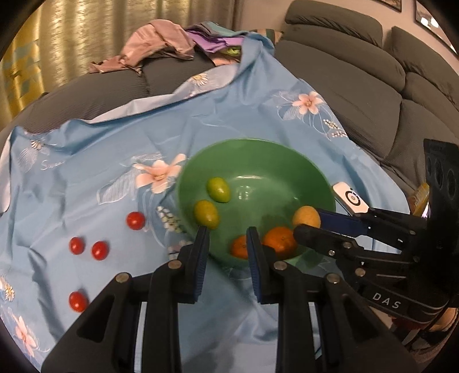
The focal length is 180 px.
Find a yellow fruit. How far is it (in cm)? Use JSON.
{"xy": [206, 213], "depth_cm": 23.4}
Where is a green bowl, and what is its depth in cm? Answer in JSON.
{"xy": [271, 180], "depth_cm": 30.4}
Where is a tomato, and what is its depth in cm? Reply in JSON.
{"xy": [134, 219], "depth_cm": 22.7}
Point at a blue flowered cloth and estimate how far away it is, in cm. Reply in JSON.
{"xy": [262, 102], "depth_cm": 58.0}
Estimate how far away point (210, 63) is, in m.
0.55
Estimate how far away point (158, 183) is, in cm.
26.5
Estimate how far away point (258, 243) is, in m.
0.10
